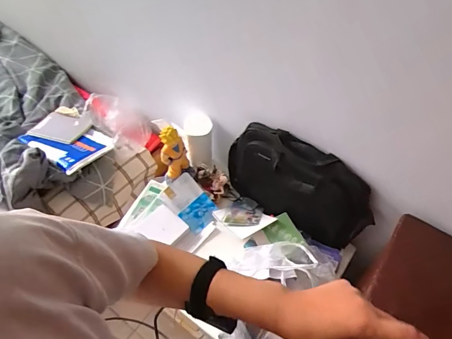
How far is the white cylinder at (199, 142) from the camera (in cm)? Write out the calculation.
Endpoints: (197, 111), (197, 166)
Actual size ≈ 17.3 cm
Apparent size = 166 − 111 = 55 px
Focal length ≈ 350 px
Depth = focal length × actual size ÷ apparent size = 350 × 17.3 ÷ 55 = 110.1 cm
